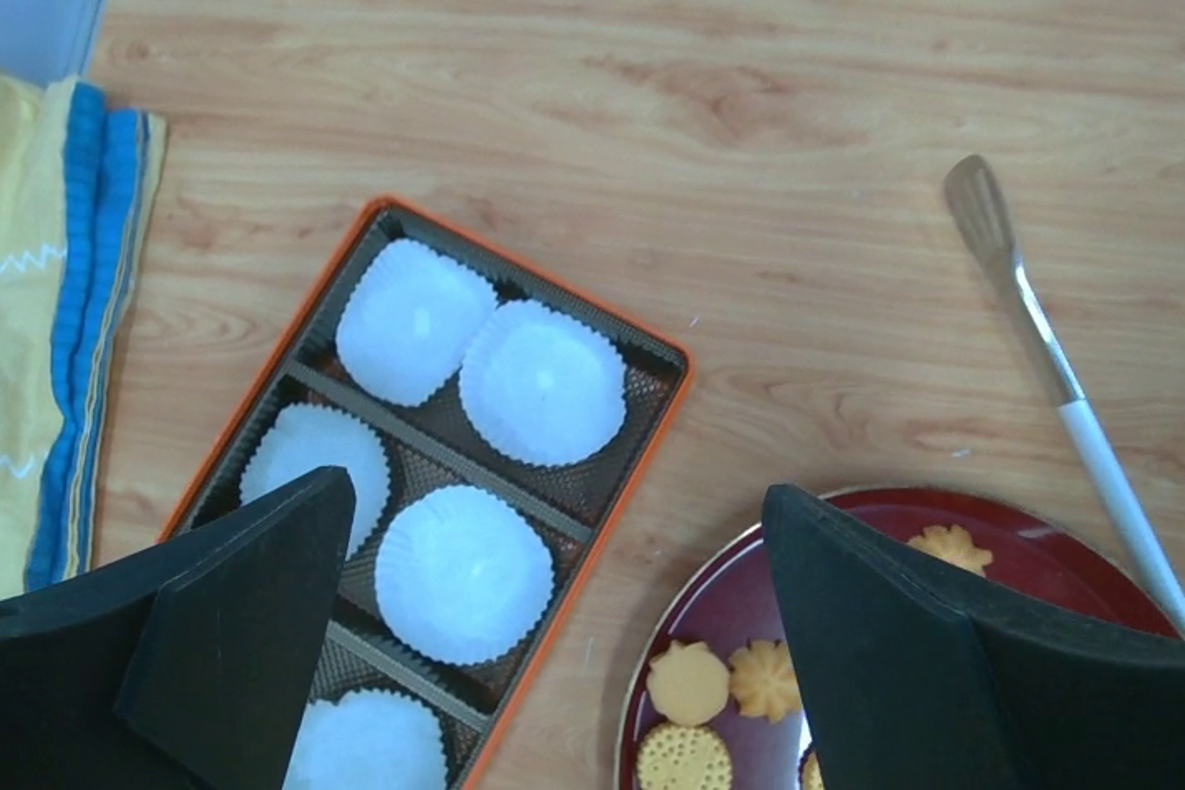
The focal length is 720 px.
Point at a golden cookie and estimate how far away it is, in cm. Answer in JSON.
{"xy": [687, 679], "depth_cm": 36.8}
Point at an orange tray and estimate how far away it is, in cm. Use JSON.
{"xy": [571, 498], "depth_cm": 39.2}
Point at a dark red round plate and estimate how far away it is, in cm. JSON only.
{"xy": [722, 613], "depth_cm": 38.6}
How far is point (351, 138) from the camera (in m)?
0.458
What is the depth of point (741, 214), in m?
0.430
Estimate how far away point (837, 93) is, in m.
0.440
